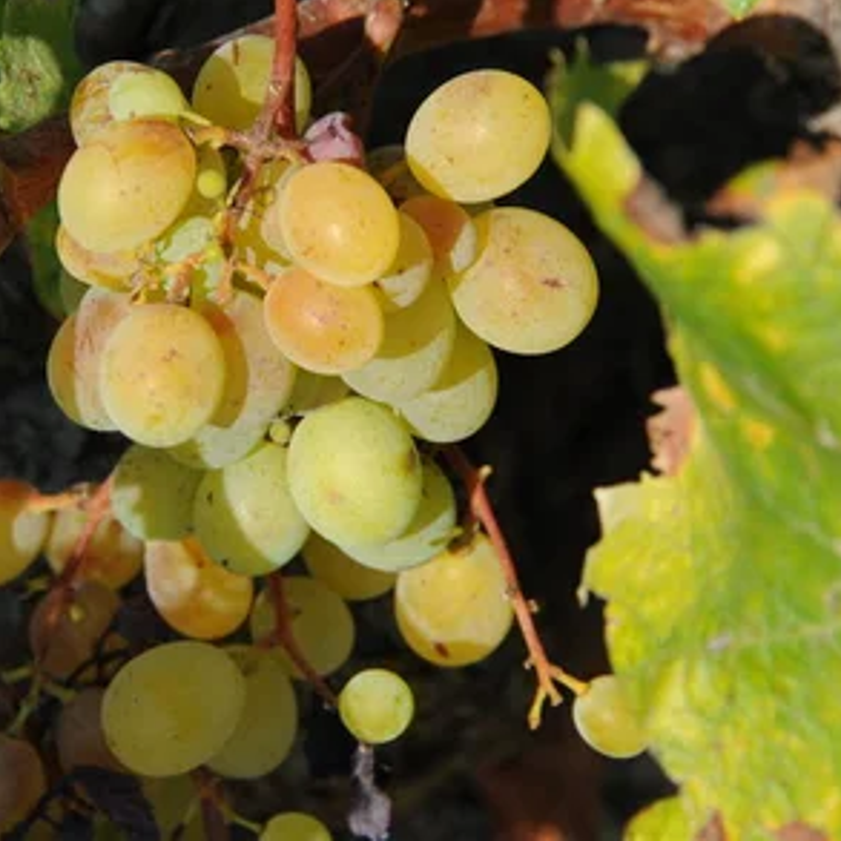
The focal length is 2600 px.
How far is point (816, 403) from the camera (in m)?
0.289
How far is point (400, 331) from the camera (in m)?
0.341
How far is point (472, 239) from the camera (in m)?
0.345
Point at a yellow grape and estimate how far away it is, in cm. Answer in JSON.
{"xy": [162, 374], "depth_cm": 32.4}
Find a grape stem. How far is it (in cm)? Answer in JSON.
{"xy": [512, 586], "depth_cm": 36.8}
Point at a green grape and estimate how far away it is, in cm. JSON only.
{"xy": [354, 472], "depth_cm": 33.9}
